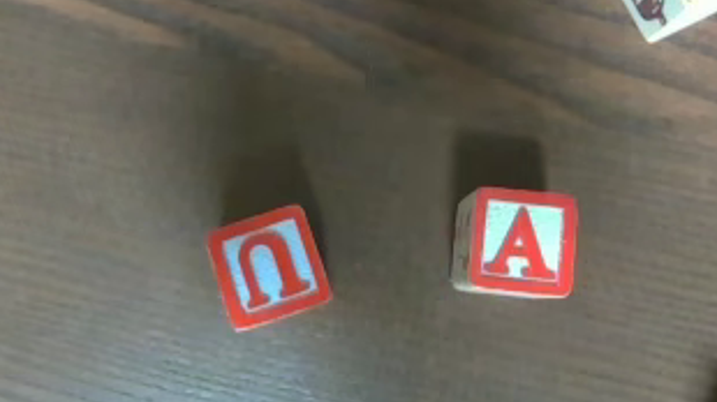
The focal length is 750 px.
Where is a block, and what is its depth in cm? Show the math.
Pixel: (262, 248)
Edges: (251, 218), (284, 316)
Span in the image = sqrt((284 - 251)^2 + (316 - 218)^2) = 103 px
Actual span: about 3.0 cm
Distance = focal length * actual span / span in the image = 750 * 3.0 / 103 = 21.8 cm
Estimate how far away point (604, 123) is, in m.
0.253
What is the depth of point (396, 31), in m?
0.258
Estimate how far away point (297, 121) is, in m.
0.255
